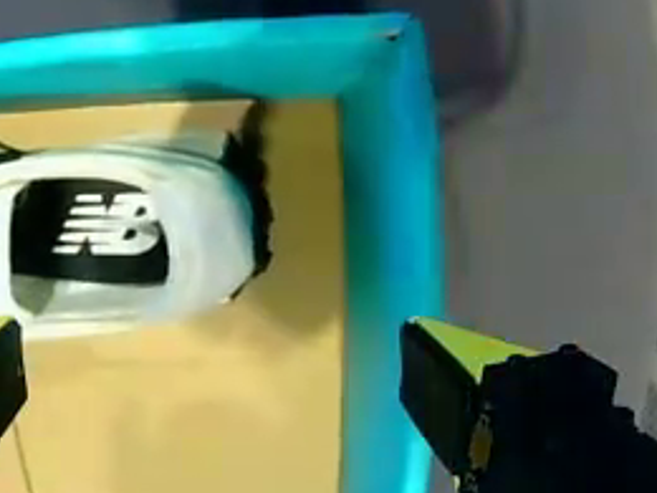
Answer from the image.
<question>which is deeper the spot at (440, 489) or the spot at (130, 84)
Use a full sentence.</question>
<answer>Comparing the spot at (130, 84) and the spot at (440, 489), the more distant object is the spot at (440, 489).</answer>
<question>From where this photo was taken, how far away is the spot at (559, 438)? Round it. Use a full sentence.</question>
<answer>From the lens, the spot at (559, 438) is about 8 cm away.</answer>
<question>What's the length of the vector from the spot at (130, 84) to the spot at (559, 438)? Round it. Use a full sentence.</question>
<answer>Measured in 3D, the distance from the spot at (130, 84) to the spot at (559, 438) is 19 cm.</answer>
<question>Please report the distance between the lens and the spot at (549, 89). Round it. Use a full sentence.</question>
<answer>The depth at the spot at (549, 89) is 30 cm.</answer>
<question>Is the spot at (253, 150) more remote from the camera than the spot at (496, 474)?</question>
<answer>yes</answer>
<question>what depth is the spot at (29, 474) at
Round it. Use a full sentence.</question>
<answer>The spot at (29, 474) is at a depth of 31 cm.</answer>
